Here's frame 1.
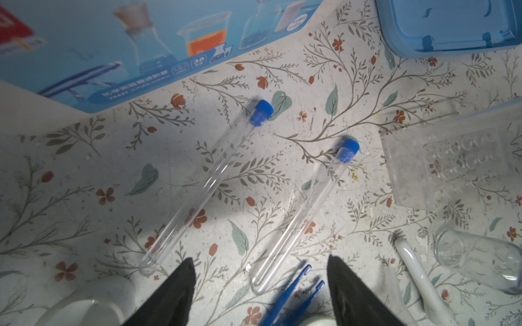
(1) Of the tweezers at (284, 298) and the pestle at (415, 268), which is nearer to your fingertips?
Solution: tweezers
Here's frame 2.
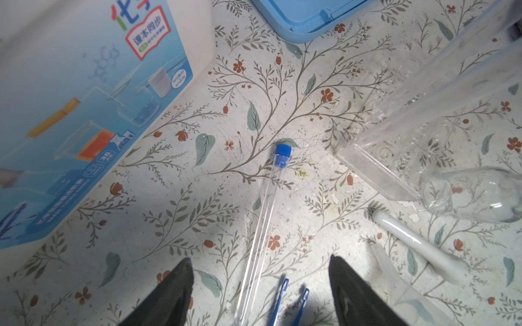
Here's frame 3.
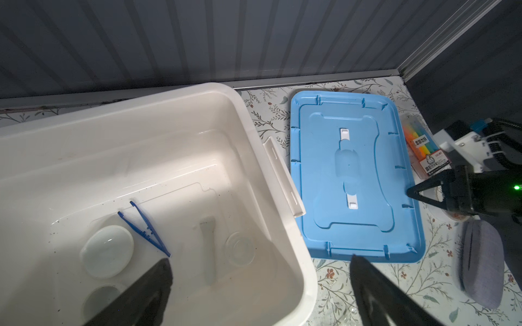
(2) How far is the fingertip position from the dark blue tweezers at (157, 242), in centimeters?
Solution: 26.5
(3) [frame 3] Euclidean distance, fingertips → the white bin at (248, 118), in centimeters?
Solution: 14.6
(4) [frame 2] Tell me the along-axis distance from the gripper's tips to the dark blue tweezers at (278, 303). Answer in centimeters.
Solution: 3.5
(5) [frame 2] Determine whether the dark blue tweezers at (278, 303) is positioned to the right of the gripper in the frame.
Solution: yes
